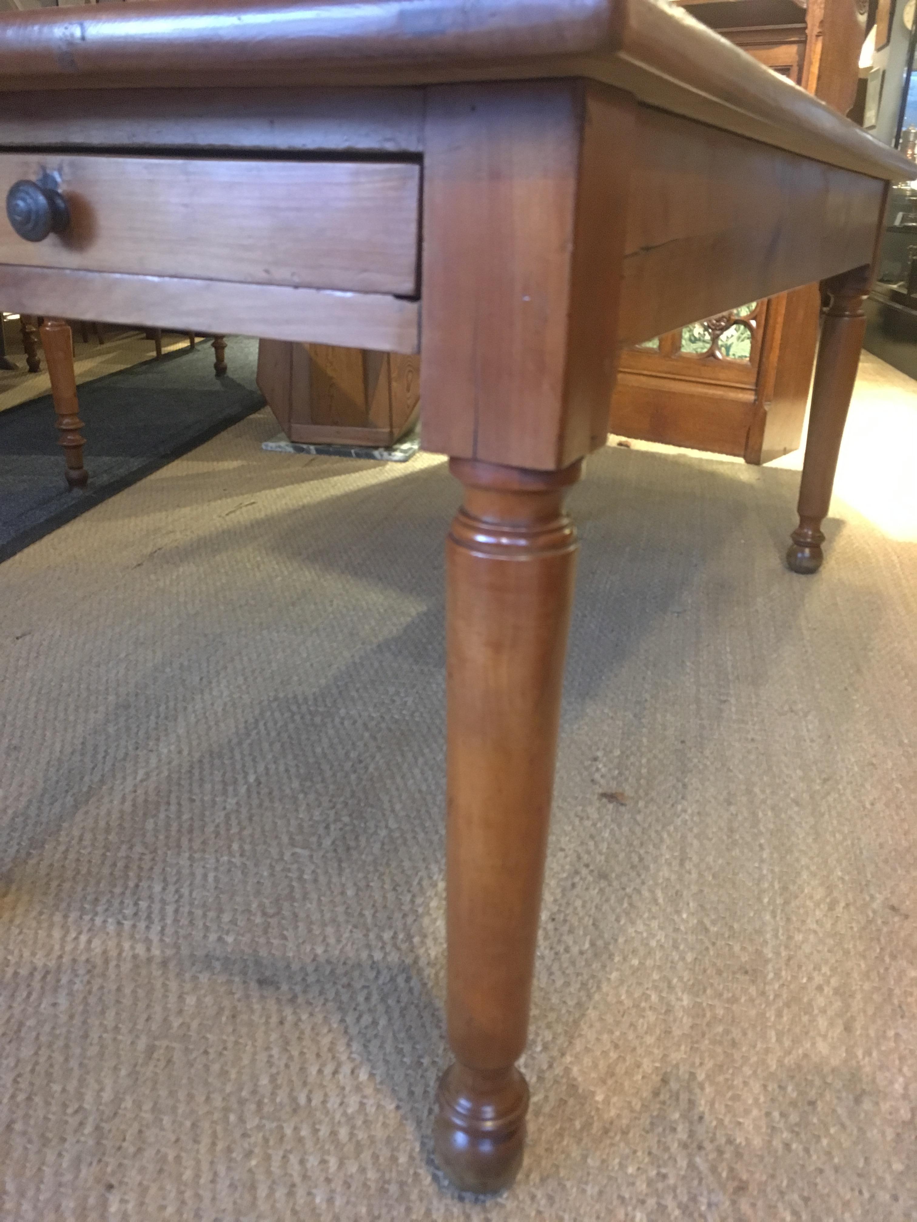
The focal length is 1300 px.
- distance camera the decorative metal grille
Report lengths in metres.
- 2.99 m
